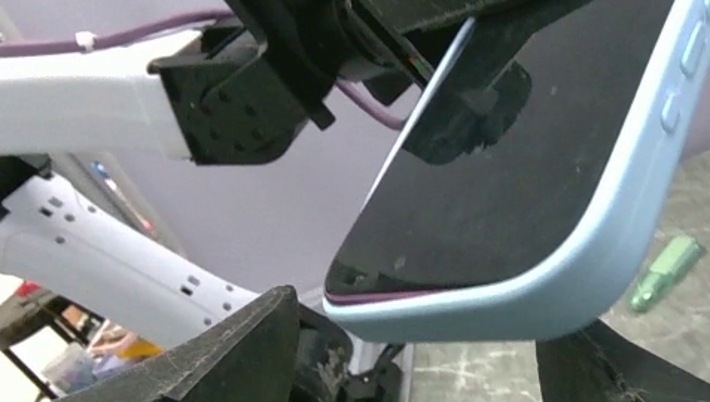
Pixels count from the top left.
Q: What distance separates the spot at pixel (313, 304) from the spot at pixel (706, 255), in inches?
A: 18.2 in
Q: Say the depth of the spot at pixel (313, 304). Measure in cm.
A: 80.9 cm
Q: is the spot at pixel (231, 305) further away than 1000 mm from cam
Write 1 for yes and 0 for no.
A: 0
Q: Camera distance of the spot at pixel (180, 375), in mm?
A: 94 mm
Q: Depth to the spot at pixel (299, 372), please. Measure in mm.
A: 461 mm
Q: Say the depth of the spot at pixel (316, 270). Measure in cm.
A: 82.5 cm
